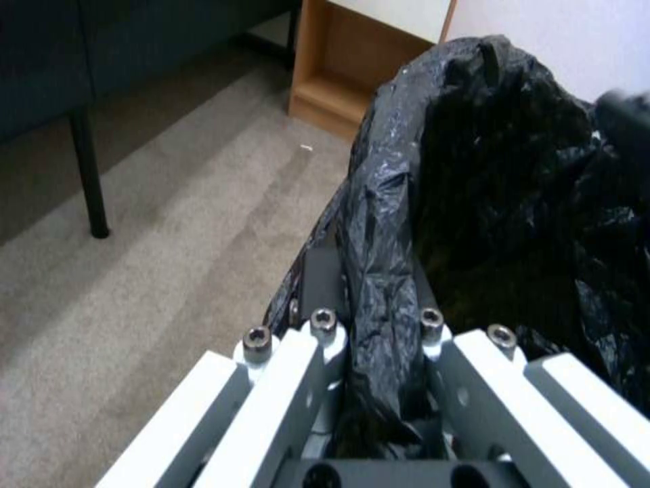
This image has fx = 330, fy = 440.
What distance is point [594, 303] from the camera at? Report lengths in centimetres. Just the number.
20.5
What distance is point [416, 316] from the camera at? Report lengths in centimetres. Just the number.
8.9
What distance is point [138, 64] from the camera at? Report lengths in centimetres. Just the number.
53.3
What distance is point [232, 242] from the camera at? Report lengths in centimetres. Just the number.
64.9
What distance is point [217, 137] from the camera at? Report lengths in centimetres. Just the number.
88.5
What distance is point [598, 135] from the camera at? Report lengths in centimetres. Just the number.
17.9
